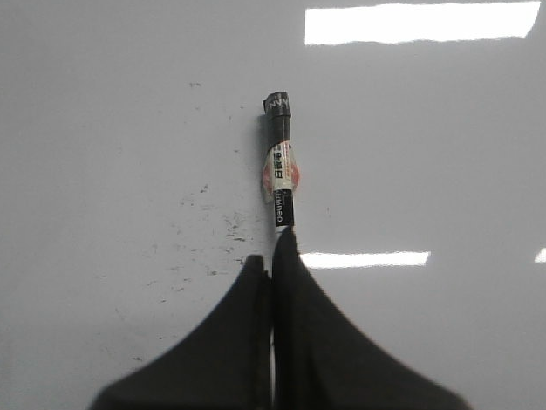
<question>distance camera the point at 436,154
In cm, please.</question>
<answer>35.8 centimetres</answer>
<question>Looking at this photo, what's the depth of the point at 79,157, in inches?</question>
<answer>13.7 inches</answer>
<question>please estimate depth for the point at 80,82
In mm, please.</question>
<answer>359 millimetres</answer>
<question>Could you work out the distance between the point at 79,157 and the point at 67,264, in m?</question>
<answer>0.086 metres</answer>
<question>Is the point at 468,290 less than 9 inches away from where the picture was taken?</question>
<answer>Nope</answer>
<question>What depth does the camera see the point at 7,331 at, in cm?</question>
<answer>32.3 centimetres</answer>
